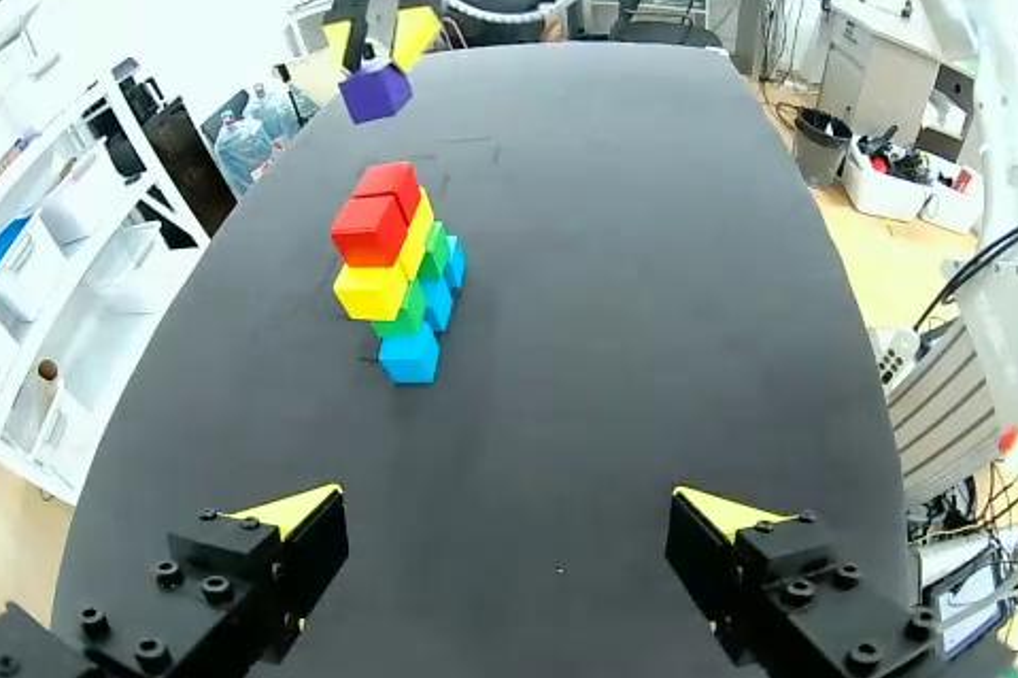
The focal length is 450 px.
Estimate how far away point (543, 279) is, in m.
0.346
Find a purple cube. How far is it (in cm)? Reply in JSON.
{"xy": [379, 92], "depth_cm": 22.2}
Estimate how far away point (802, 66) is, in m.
1.886
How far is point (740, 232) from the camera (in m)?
0.351
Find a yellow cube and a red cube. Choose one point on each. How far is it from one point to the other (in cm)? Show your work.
Yellow cube: at (368, 294), depth: about 24.4 cm
Red cube: at (368, 234), depth: about 22.9 cm
Difference across the image: about 3.1 cm
Depth difference = 24.4 - 22.9 = 1.5 cm
Total distance = sqrt(difference across the image^2 + depth difference^2) = sqrt(3.1^2 + 1.5^2) = 3.4 cm
